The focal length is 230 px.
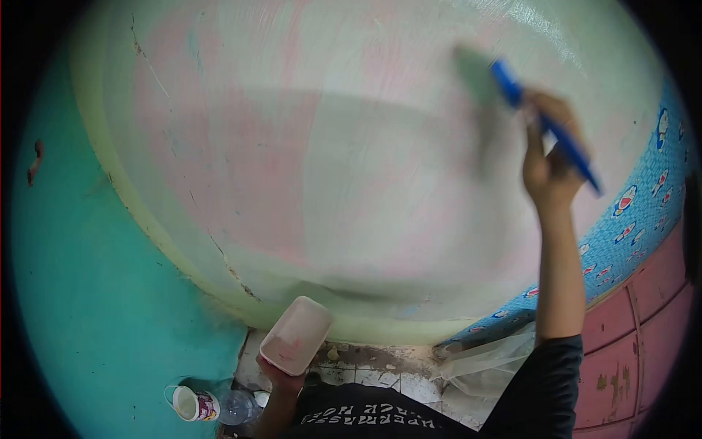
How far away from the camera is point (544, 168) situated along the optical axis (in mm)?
142

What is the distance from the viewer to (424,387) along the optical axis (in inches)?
47.96

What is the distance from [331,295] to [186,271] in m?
0.653

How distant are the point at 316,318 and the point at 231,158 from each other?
15.90 inches

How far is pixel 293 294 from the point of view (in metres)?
0.755

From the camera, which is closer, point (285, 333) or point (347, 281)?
point (285, 333)

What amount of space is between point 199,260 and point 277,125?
0.782 m

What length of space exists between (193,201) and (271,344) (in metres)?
0.385

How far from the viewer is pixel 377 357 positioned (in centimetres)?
135.9

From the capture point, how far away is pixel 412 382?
1.237 m

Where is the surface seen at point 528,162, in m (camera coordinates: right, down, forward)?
(0.158, -0.060, 0.155)

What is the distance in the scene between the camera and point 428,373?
1.274m

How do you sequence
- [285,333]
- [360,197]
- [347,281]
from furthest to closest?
[347,281]
[285,333]
[360,197]

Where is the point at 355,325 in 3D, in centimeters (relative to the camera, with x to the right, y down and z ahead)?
(-0.4, 45.7, 99.2)

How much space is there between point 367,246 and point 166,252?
0.770 m

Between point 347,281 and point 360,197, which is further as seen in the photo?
point 347,281

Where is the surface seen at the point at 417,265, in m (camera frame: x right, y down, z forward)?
(0.150, 0.091, 0.532)

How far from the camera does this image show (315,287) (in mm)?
699

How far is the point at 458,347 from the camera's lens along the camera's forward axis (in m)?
1.164

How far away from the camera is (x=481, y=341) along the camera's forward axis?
140.1 centimetres

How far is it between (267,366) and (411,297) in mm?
479

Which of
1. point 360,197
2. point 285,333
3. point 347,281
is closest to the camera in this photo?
point 360,197
